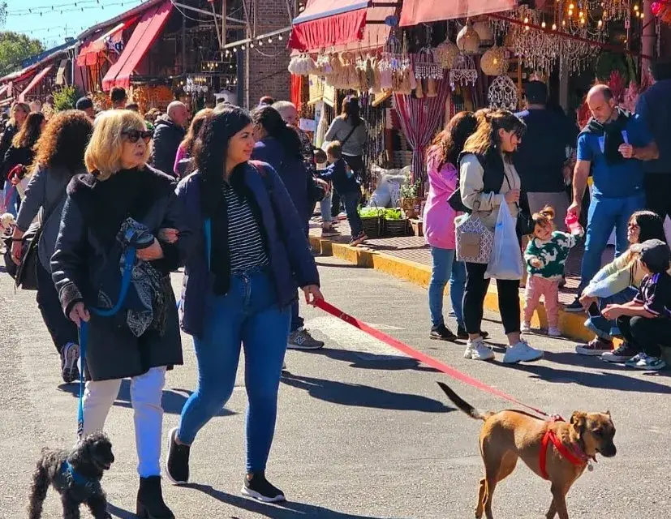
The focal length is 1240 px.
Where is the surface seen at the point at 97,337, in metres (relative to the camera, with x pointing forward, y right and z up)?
(5.31, -1.02, -0.34)

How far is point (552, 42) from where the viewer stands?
529 inches

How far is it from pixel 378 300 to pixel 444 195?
2.65 metres

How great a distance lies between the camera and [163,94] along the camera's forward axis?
107ft

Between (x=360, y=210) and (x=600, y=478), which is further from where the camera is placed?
(x=360, y=210)

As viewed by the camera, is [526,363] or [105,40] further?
[105,40]

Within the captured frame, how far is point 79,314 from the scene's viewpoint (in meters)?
5.16

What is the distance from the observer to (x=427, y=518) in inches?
214

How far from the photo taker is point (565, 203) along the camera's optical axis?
35.6ft

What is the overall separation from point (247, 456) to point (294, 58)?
15.2 metres

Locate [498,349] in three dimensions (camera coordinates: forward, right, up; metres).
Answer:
(9.45, 1.25, -0.69)

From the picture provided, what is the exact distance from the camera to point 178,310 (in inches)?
231

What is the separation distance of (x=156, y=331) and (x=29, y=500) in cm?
89

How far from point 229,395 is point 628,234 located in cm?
428

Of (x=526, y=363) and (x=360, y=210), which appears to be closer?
(x=526, y=363)

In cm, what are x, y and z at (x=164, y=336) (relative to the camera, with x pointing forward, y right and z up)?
(536, -74, -34)

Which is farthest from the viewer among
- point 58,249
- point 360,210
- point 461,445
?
point 360,210

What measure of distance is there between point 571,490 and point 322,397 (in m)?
2.37

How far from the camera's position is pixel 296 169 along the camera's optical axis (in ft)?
28.6

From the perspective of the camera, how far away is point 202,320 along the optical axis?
555 centimetres

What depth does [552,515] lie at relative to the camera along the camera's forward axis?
525 centimetres

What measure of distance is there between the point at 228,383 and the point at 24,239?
2.85m

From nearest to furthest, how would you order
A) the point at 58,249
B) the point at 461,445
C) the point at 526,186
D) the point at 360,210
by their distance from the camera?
1. the point at 58,249
2. the point at 461,445
3. the point at 526,186
4. the point at 360,210
